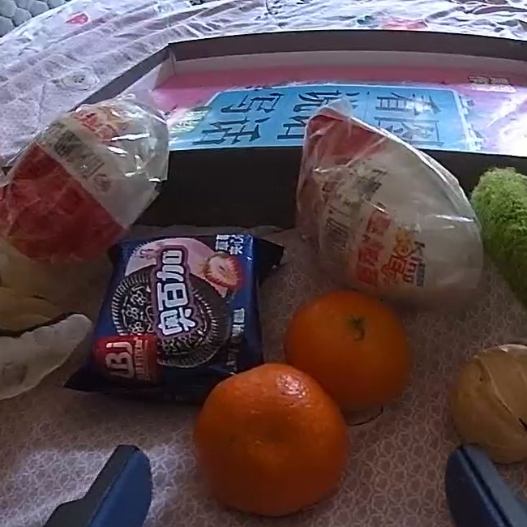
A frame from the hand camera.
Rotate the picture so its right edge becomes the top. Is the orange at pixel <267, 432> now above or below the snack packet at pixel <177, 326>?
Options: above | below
above
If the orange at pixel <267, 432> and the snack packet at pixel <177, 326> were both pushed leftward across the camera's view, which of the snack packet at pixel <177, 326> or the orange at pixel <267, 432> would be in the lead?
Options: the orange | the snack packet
the snack packet
